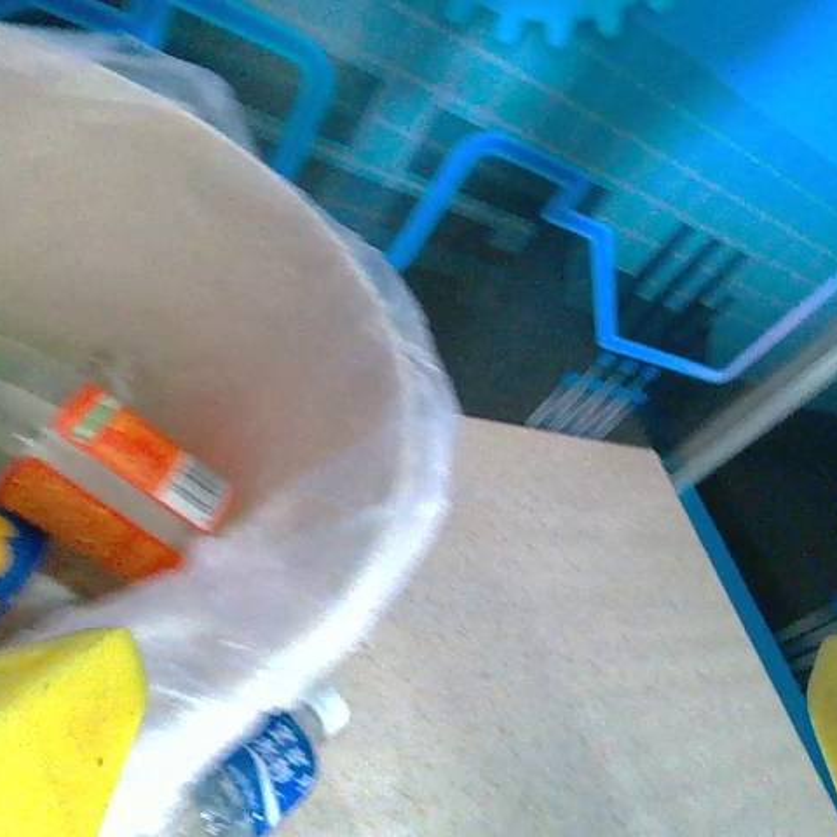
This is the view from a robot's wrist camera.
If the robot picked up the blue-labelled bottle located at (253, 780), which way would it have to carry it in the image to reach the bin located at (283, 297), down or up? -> Up
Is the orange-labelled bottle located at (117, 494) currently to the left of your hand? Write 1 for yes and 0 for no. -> 1
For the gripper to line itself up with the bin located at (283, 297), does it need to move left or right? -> Left
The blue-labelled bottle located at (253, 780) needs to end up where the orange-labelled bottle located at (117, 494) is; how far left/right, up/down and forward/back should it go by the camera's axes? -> Left: 1.0 in / up: 6.3 in / back: 3.6 in
